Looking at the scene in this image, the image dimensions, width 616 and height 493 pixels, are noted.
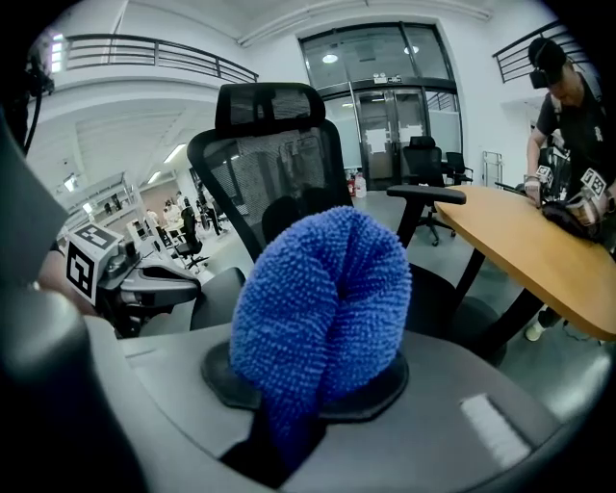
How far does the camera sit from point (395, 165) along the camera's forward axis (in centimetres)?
294.4

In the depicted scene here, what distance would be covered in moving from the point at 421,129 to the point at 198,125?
16.541 ft

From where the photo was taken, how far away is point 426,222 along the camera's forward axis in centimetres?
142.6

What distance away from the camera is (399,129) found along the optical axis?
249.1cm

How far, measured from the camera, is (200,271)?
6.989 ft

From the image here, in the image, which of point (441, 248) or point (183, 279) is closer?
point (183, 279)

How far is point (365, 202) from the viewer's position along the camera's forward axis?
2811 millimetres

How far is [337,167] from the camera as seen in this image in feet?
1.684

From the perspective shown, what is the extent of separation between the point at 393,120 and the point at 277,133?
3.710 m

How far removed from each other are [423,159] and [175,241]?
5.790 metres

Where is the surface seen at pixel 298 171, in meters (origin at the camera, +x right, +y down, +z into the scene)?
(-0.030, -0.231, 0.455)

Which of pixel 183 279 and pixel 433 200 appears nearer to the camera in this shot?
pixel 183 279

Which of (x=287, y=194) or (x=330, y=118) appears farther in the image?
(x=330, y=118)

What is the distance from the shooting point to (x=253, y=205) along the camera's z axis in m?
0.417

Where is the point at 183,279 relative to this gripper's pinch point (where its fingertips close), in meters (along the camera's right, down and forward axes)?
(-0.169, 0.001, 0.059)

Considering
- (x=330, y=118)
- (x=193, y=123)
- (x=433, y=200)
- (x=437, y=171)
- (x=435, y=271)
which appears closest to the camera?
(x=433, y=200)

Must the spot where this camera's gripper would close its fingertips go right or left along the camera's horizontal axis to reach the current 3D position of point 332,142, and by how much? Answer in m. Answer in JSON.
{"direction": "right", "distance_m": 0.100}

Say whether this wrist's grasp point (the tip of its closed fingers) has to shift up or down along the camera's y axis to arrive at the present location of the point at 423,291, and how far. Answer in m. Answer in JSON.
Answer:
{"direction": "down", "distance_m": 0.103}

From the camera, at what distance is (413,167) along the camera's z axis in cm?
140.6

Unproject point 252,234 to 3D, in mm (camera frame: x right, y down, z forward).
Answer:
(-165, -22, 419)

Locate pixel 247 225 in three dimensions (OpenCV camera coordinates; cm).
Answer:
(-17.7, -4.7, 41.1)

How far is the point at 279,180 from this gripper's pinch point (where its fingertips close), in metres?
0.422

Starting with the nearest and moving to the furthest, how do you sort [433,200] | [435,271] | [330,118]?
1. [433,200]
2. [435,271]
3. [330,118]

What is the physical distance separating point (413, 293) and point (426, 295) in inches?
1.77

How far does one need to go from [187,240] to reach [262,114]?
264.9 cm

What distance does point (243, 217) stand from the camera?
0.404 m

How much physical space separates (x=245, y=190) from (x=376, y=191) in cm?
376.6
